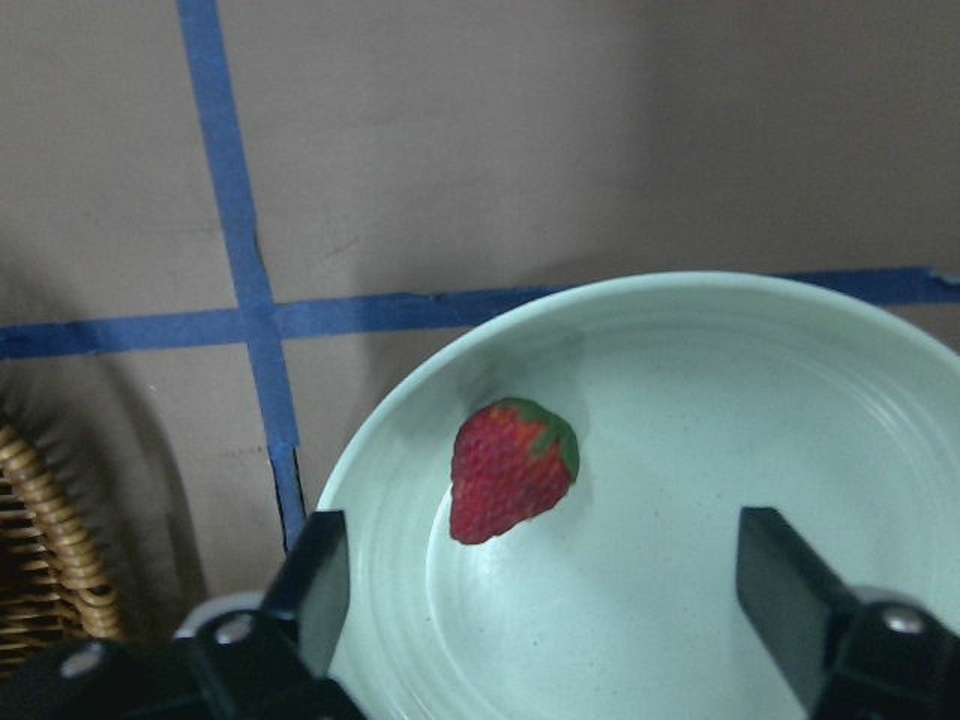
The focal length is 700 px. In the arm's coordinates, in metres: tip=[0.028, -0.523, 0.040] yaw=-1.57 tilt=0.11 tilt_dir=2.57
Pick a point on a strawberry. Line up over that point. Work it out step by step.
Strawberry: pixel (515, 465)
Where the gripper would land: (543, 483)
Gap right in the image ≈ -0.007 m
Gap up in the image ≈ 0.005 m
Image right, in the arm's axes = (cos(yaw), sin(yaw)) = (cos(-1.57), sin(-1.57)) = (0.001, -1.000)
Image up, in the arm's axes = (-sin(yaw), cos(yaw)) = (1.000, 0.001)
Move = gap right × image right + gap up × image up = -0.007 × (0.001, -1.000) + 0.005 × (1.000, 0.001) = (0.005, 0.007) m
Goal = tip + move = (0.028, -0.523) + (0.005, 0.007) = (0.033, -0.516) m
Distance to move = √(0.005² + 0.007²) = 0.009 m
Lined up to begin with (within 0.02 m)? 0.009 < 0.02, so yes
